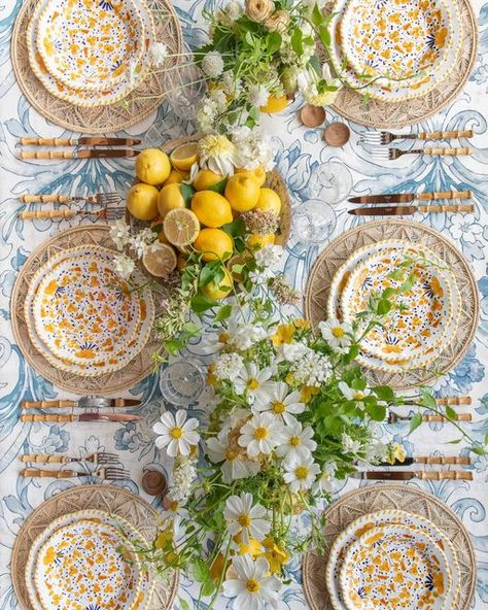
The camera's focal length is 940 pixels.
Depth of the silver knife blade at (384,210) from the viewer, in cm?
~192.5cm
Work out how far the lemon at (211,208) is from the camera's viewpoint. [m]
~1.726m
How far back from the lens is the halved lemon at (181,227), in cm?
~172.0cm
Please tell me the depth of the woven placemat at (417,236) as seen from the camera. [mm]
~1927mm
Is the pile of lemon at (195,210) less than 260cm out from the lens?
Yes
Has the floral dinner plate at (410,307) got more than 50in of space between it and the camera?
Yes
